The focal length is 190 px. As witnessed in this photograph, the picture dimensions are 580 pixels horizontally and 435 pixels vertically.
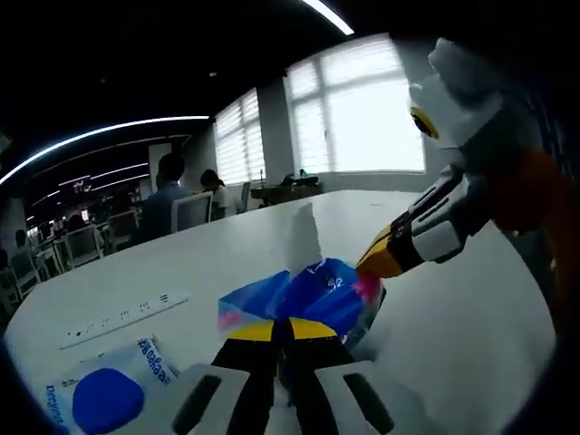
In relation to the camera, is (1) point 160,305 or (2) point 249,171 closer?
(1) point 160,305

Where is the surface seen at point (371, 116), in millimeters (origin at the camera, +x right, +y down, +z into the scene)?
(917, -1243, 1679)

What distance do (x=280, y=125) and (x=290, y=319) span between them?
9.870ft

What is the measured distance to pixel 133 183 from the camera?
414.6 centimetres

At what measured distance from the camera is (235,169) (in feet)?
12.736

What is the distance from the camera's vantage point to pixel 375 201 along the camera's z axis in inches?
36.29

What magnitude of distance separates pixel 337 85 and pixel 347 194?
160.1 centimetres

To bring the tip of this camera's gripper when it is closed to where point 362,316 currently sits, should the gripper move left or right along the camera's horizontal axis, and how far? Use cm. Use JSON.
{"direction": "right", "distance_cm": 6.1}

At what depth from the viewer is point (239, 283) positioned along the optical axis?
0.312 m

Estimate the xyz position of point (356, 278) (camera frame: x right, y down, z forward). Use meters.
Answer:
(0.060, 0.042, 0.155)

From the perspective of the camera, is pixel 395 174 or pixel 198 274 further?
pixel 395 174

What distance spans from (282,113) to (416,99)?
2.977 metres

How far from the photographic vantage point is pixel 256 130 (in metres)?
3.111

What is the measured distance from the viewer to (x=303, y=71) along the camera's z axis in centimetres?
203.9

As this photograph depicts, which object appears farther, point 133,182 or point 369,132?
point 133,182

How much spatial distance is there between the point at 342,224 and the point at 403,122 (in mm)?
1704

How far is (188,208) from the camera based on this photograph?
3.809 feet

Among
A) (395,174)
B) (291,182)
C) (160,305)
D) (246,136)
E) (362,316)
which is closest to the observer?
(362,316)

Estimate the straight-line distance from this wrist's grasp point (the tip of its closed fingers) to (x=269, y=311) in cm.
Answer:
1.1

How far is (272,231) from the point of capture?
0.601m

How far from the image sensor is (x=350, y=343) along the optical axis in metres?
0.121

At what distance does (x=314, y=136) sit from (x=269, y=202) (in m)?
1.147

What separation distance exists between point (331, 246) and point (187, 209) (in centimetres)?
106.4

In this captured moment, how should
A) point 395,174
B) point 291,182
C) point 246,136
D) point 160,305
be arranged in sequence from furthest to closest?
point 246,136 > point 291,182 > point 395,174 > point 160,305

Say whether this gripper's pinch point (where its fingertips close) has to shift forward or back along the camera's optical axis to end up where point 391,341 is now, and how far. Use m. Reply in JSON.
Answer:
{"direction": "forward", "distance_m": 0.026}

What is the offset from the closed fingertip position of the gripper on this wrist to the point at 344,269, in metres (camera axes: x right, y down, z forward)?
(0.055, -0.015, 0.043)

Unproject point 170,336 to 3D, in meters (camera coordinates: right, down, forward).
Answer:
(-0.148, 0.135, 0.184)
